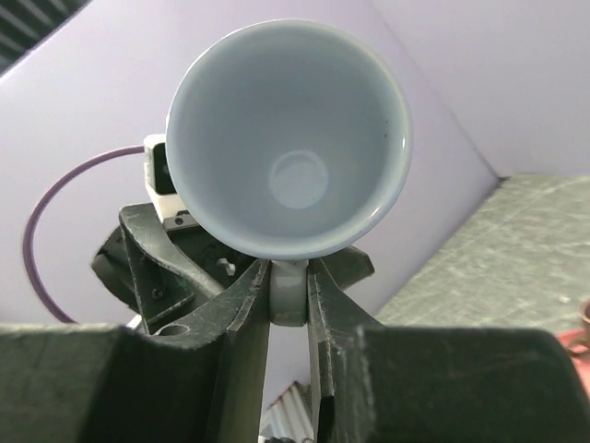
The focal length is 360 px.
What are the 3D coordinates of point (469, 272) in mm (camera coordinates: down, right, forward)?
(111, 349, 751)

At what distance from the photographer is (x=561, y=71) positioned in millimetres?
598

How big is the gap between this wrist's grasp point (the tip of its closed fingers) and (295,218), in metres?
0.022

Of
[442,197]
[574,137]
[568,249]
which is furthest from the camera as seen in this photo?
[442,197]

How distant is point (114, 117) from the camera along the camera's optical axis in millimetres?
705

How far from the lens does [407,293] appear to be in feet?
2.740

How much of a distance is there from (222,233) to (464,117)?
2.884ft

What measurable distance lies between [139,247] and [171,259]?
2.6cm

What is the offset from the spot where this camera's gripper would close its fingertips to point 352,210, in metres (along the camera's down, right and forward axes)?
(-0.022, 0.026, 0.000)

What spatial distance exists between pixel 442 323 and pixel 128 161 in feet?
2.289

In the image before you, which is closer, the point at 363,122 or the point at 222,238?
the point at 222,238

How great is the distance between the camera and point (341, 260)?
23.2 cm

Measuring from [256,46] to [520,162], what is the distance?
34.74 inches

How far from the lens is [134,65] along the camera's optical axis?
0.702 metres

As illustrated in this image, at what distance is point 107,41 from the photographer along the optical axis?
27.07 inches

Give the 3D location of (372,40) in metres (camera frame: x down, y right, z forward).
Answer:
(-0.397, 0.157, 0.799)

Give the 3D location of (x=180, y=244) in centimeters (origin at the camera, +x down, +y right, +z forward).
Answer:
(1.8, -8.7, 26.0)

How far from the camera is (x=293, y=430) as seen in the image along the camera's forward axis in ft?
2.480

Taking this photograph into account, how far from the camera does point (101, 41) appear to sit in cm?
68.6

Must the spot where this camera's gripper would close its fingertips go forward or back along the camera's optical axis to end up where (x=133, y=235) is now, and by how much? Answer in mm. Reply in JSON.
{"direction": "forward", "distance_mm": 71}

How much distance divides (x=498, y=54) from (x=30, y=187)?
917mm

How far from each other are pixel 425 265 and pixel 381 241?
12.2 centimetres

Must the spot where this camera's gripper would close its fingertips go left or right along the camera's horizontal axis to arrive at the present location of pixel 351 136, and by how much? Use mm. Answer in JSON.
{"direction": "right", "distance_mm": 27}

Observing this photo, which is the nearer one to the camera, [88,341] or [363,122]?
[88,341]

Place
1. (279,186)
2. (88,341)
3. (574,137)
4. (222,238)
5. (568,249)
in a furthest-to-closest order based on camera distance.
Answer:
(574,137)
(568,249)
(279,186)
(222,238)
(88,341)

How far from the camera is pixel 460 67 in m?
0.750

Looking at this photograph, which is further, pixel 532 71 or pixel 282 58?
pixel 532 71
